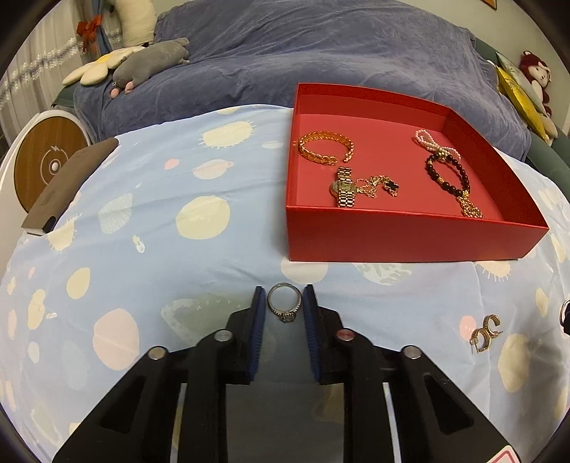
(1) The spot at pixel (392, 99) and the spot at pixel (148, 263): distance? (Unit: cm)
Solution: ~34.4 cm
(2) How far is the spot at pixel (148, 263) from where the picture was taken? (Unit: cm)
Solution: ~14.0 cm
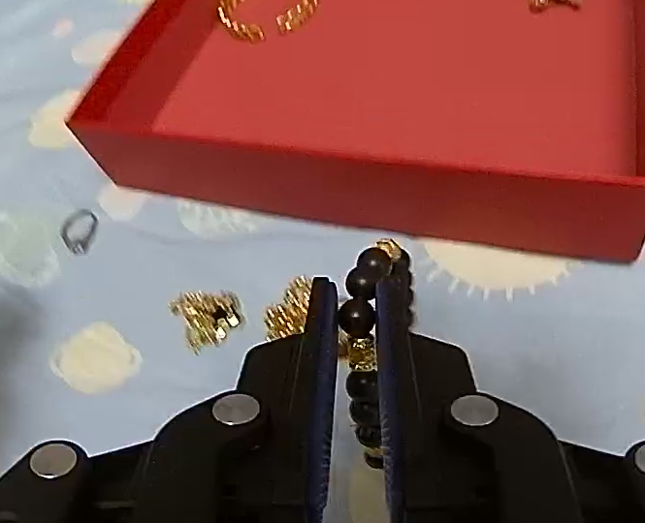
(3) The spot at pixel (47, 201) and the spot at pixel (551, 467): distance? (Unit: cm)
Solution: ~28.6 cm
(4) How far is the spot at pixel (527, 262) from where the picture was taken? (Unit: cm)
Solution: ~21.0 cm
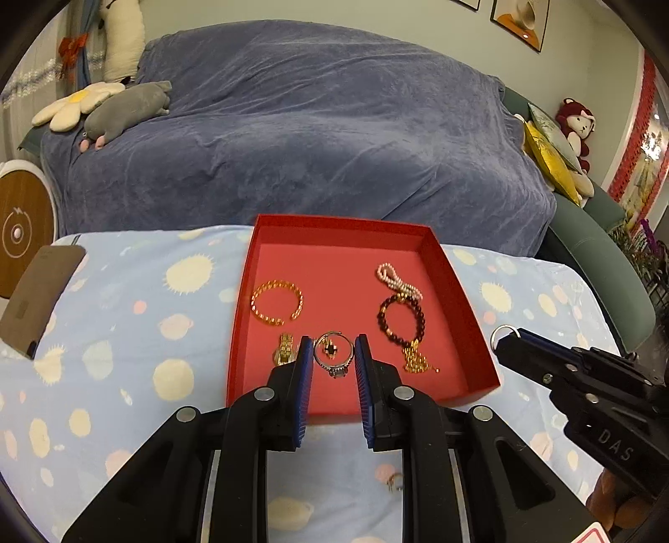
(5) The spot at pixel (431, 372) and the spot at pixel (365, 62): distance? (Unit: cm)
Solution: ~122.1 cm
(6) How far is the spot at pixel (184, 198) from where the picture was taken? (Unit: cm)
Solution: ~68.7 cm
